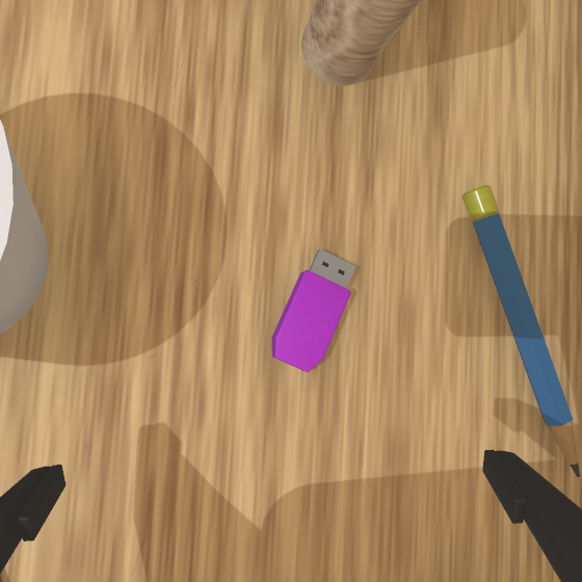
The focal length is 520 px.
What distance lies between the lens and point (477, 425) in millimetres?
192

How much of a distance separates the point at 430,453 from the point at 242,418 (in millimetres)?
69

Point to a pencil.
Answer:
(522, 319)

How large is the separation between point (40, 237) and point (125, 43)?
0.259ft

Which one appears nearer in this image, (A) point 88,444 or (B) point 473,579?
(A) point 88,444

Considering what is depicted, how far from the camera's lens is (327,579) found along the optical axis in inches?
6.92

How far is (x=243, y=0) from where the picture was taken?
18.6 cm

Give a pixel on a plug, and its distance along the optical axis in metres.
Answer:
(313,312), 0.174 metres

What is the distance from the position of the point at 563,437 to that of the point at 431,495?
53 mm

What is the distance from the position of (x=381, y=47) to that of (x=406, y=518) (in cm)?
15.9

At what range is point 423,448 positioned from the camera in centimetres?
18.7

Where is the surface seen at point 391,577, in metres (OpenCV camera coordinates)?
(0.035, 0.099, 0.180)

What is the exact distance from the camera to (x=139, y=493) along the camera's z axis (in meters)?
0.165

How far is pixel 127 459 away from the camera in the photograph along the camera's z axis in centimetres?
16.5

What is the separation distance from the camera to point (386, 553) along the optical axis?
0.181 metres

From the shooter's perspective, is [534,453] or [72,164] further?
[534,453]

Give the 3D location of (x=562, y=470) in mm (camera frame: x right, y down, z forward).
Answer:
(103, 68, 198)

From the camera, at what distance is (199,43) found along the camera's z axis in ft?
0.595
